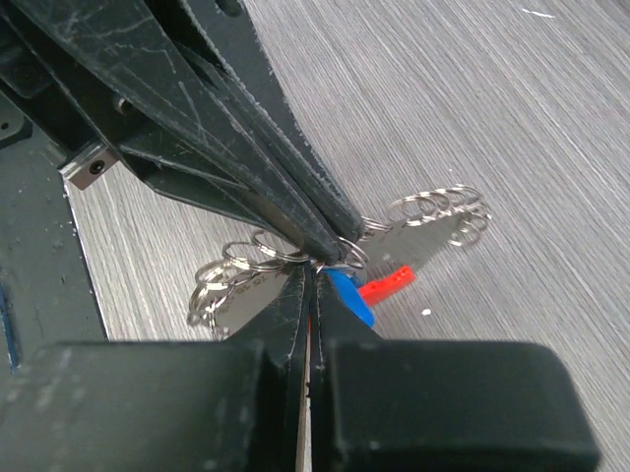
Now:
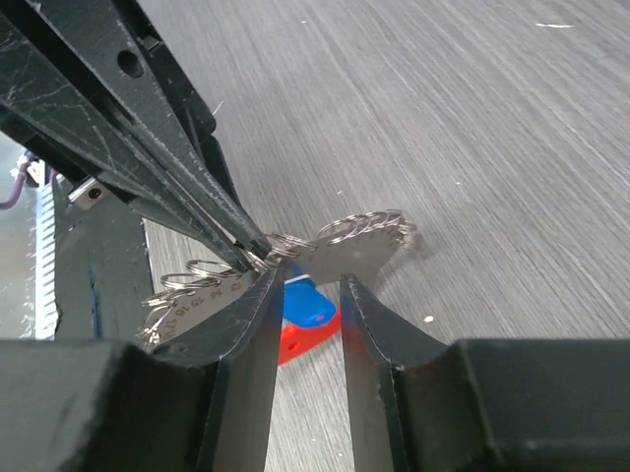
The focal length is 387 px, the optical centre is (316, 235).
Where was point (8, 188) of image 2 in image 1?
out of view
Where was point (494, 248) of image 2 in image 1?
[488, 239]
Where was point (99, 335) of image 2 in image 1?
[18, 340]
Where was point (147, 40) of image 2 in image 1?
moved
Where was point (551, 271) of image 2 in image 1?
[540, 264]
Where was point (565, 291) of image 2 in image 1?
[553, 283]
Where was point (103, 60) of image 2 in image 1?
out of view
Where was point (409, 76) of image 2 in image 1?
[395, 46]
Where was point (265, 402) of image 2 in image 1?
on the gripper
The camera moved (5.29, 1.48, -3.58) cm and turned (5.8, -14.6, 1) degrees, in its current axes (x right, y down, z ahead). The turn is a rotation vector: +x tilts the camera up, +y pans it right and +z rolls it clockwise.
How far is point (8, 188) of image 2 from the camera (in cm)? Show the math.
Match in image 1: out of view, so can't triangulate
Depth by eye ≈ 43.8 cm
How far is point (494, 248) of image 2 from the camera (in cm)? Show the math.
Match in image 1: (488, 239)
Lens distortion: small
Without the rotation = (488, 239) rotated by (-5.8, 14.6, -1) degrees = (627, 278)
Parallax in x = 627 − 494 = 133 px
Pixels from centre = 627 − 316 = 311 px
Depth = (focal length × move right − pixels from centre × move ahead) ÷ parallax = (387 × 5.29 − 311 × (-3.58)) ÷ 133 = (2047.23 − (-1113.38)) ÷ 133 = 3160.61 ÷ 133 = 23.8 cm
